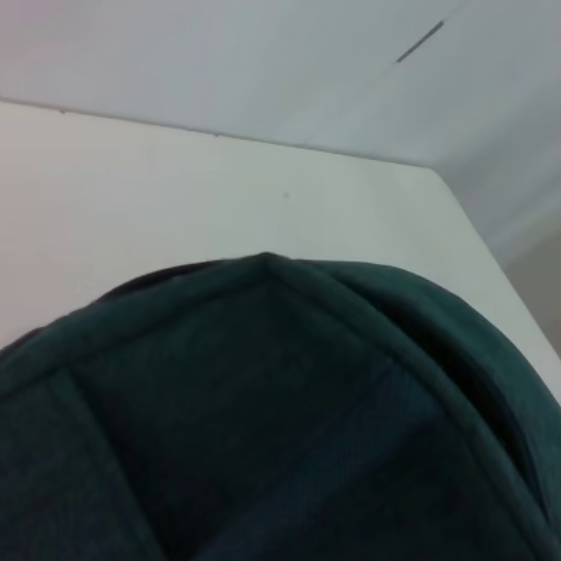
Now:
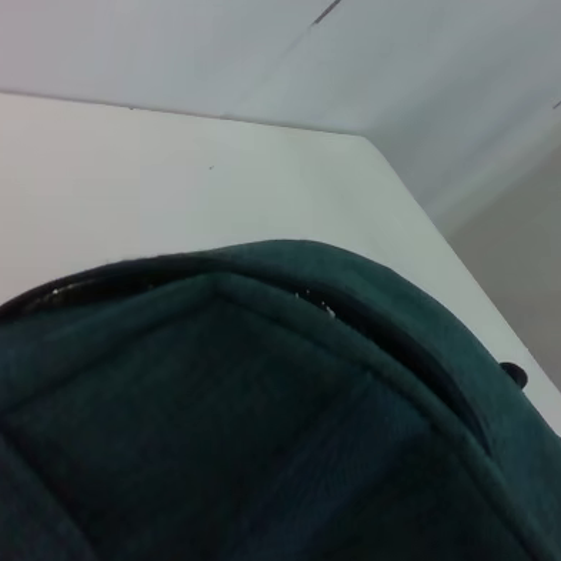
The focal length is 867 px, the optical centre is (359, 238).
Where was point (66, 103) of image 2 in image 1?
[158, 127]
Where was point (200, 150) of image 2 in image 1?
[278, 177]
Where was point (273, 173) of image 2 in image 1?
[344, 202]
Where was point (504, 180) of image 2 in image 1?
out of view
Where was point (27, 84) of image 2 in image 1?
[126, 108]
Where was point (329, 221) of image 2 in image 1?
[394, 253]
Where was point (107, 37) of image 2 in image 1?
[203, 68]
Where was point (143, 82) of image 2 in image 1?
[231, 110]
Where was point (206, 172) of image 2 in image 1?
[282, 198]
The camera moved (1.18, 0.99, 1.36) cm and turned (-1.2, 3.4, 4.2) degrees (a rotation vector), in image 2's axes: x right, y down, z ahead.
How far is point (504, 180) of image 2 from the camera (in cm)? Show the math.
In image 1: out of view, so can't triangulate
Depth by eye ≈ 161.5 cm
